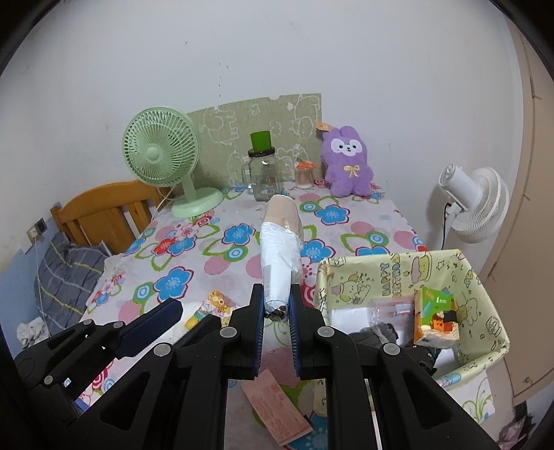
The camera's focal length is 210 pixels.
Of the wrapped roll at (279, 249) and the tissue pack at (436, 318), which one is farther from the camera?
The tissue pack.
